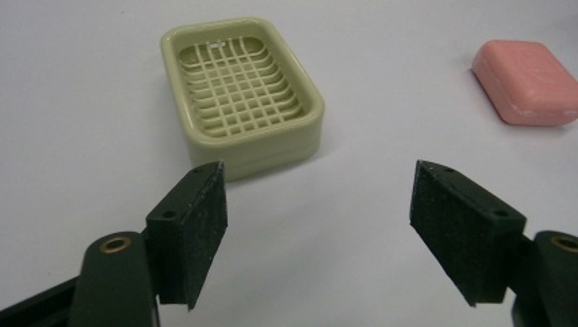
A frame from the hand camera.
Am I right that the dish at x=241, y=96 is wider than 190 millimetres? No.
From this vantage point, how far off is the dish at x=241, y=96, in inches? About 7.9 inches.
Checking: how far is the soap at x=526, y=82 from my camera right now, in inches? About 8.4 inches.
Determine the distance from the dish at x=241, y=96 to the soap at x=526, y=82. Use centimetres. About 20.6 centimetres.
